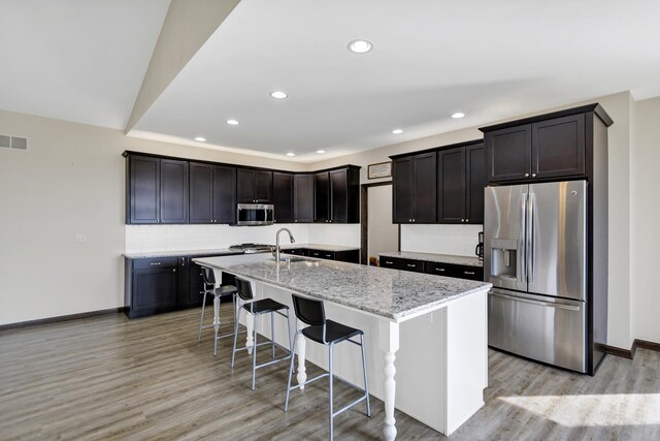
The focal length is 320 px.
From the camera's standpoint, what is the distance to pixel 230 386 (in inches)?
109

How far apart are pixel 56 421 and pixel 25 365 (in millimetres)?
1378

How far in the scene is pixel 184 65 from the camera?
267cm

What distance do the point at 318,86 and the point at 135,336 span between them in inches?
143

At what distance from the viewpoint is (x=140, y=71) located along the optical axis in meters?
3.86

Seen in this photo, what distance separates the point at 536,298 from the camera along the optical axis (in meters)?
3.21

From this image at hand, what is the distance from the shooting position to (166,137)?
17.2 feet

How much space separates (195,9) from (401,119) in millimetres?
2562

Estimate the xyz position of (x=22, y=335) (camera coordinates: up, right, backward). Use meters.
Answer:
(-1.41, -3.79, -3.98)

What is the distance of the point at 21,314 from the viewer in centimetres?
423

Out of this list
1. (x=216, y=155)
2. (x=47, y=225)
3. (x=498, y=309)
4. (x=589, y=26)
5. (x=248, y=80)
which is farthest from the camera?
(x=216, y=155)

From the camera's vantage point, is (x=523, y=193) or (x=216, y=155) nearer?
(x=523, y=193)

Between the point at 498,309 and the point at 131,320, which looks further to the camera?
the point at 131,320

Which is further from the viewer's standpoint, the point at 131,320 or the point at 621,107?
the point at 131,320

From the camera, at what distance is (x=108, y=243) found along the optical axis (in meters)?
4.84

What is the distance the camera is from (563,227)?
304cm

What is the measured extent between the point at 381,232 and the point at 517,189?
11.5 ft

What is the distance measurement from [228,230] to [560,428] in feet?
17.5

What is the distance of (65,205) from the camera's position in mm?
4504

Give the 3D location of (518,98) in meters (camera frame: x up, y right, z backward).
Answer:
(1.30, 2.01, -3.46)

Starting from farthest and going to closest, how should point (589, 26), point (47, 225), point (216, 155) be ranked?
point (216, 155) → point (47, 225) → point (589, 26)

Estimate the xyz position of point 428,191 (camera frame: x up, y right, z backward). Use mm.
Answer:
(414, 1413, -4645)

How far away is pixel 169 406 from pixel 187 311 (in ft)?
8.95
